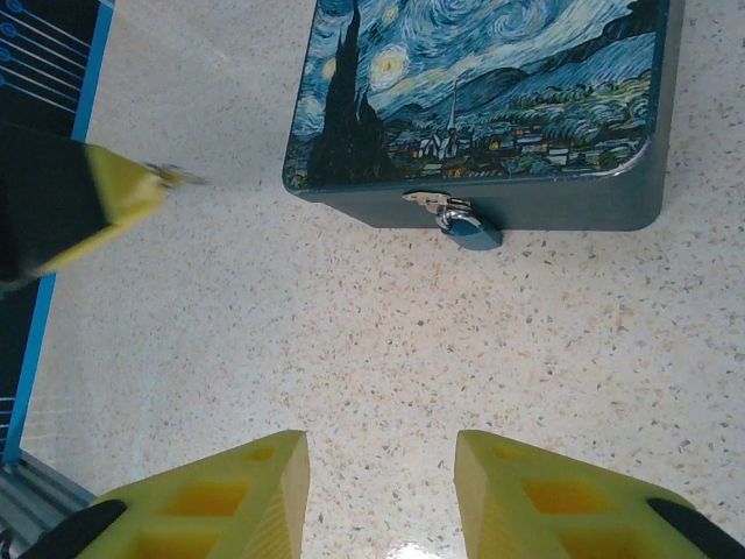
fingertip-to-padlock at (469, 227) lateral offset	5 cm to the right
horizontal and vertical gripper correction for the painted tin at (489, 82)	4 cm to the right, 6 cm up
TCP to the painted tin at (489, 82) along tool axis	13 cm
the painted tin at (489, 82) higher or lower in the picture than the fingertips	higher
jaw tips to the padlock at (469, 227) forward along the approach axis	15 cm
